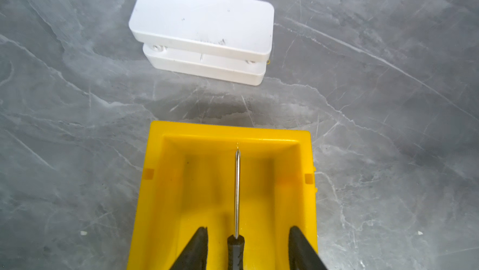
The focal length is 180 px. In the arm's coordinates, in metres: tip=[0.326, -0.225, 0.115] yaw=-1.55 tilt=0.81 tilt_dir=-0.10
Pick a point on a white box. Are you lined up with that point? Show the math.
White box: pixel (202, 25)
Where the gripper would land if it went straight down: (238, 223)
Error right in the image ≈ -0.040 m
Error up in the image ≈ 0.175 m
Image right, in the arm's axes = (cos(yaw), sin(yaw)) = (cos(-1.55), sin(-1.55)) = (0.021, -1.000)
Image up, in the arm's axes = (-sin(yaw), cos(yaw)) = (1.000, 0.021)
Move = error right × image right + error up × image up = -0.040 × (0.021, -1.000) + 0.175 × (1.000, 0.021) = (0.174, 0.044) m
Target = tip + move = (0.326, -0.225) + (0.174, 0.044) = (0.500, -0.181) m
Distance to move = √(0.174² + 0.044²) = 0.179 m
Lined up (within 0.02 m)? 0.179 ≥ 0.02, so no
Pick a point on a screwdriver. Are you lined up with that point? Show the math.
Screwdriver: pixel (237, 211)
Where the gripper would land if it went straight down: (238, 223)
Error right in the image ≈ -0.001 m
Error up in the image ≈ 0.009 m
Image right, in the arm's axes = (cos(yaw), sin(yaw)) = (cos(-1.55), sin(-1.55)) = (0.021, -1.000)
Image up, in the arm's axes = (-sin(yaw), cos(yaw)) = (1.000, 0.021)
Move = error right × image right + error up × image up = -0.001 × (0.021, -1.000) + 0.009 × (1.000, 0.021) = (0.009, 0.001) m
Target = tip + move = (0.326, -0.225) + (0.009, 0.001) = (0.335, -0.224) m
Distance to move = √(0.009² + 0.001²) = 0.009 m
Lined up (within 0.02 m)? 0.009 < 0.02, so yes
